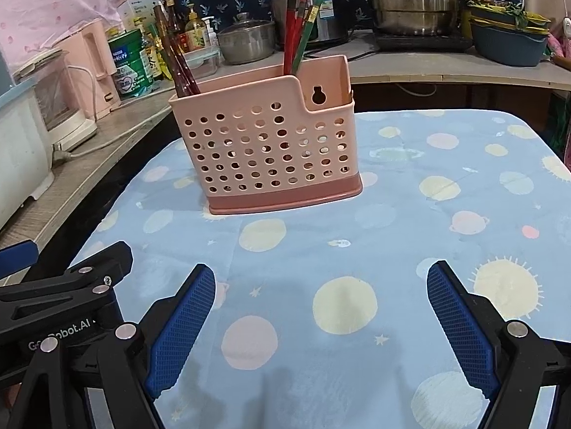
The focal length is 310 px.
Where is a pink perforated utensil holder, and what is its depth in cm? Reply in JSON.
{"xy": [269, 139], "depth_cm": 29.7}
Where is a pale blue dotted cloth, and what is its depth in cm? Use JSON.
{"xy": [321, 380], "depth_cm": 18.5}
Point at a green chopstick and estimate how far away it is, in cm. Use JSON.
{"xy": [304, 35], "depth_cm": 28.5}
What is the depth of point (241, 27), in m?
0.802
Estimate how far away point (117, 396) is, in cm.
4.5
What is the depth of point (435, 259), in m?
0.254
